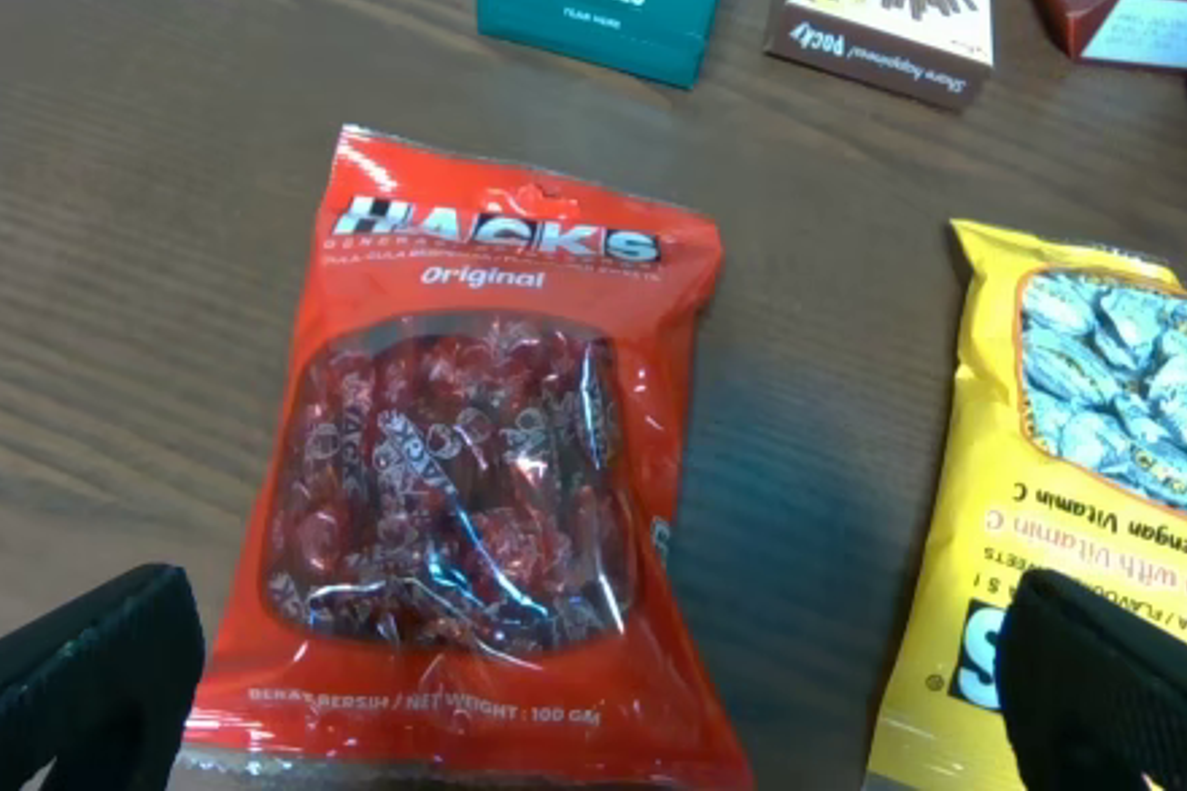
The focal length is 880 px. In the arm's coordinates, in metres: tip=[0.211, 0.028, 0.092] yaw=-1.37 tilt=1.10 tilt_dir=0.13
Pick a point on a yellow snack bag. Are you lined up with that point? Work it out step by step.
Yellow snack bag: pixel (1128, 479)
Where the gripper would land if lowered vertically: (526, 744)
Error right in the picture ≈ 0.141 m
Error up in the picture ≈ 0.062 m
Picture right, in the arm's axes = (cos(yaw), sin(yaw)) = (cos(-1.37), sin(-1.37)) = (0.199, -0.980)
Picture up, in the arm's axes = (-sin(yaw), cos(yaw)) = (0.980, 0.199)
Move = error right × picture right + error up × picture up = 0.141 × (0.199, -0.980) + 0.062 × (0.980, 0.199) = (0.089, -0.126) m
Target = tip + move = (0.211, 0.028) + (0.089, -0.126) = (0.300, -0.098) m
Length of the move = √(0.089² + (-0.126)²) = 0.154 m
Lined up (within 0.02 m)? 0.154 ≥ 0.02, so no
